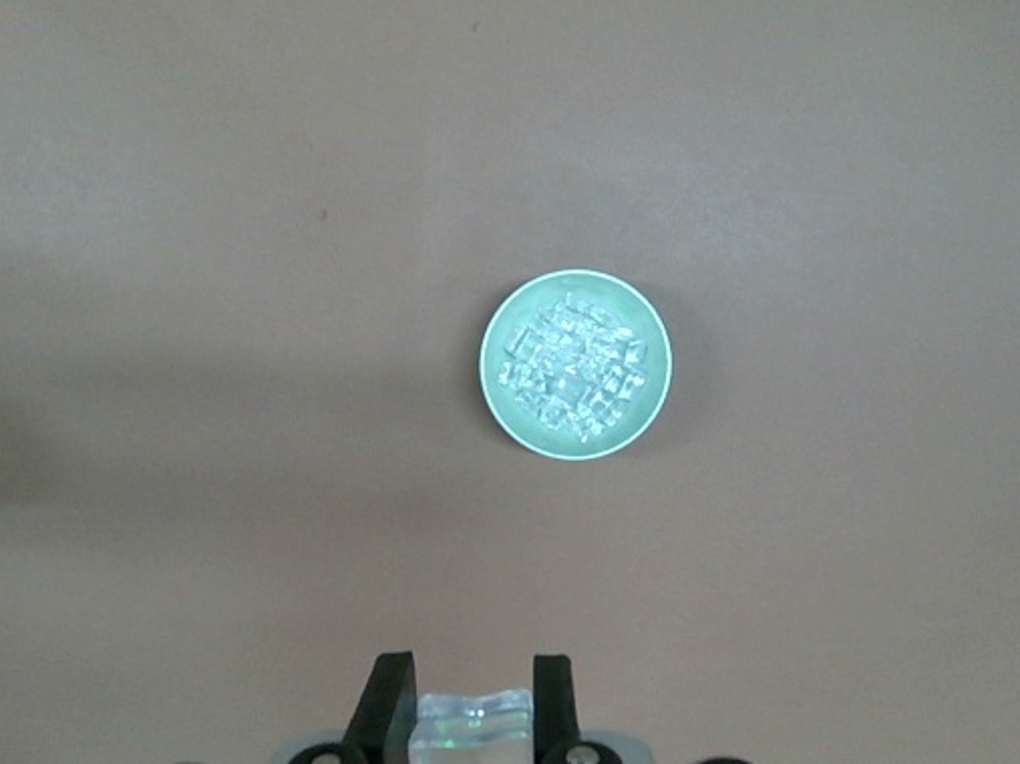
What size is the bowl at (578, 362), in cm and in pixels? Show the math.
Actual size: about 14.0 cm
Edge pixels: (479, 365), (672, 365)
Size in the image = 672 - 479 = 193 px
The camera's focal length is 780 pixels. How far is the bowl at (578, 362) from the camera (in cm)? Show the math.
Depth = focal length * actual size / size in the image = 780 * 14.0 / 193 = 56.6 cm
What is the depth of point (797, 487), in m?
0.619
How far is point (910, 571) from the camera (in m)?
0.630
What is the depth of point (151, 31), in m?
0.567
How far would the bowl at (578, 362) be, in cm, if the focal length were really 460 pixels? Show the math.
Depth = focal length * actual size / size in the image = 460 * 14.0 / 193 = 33.4 cm
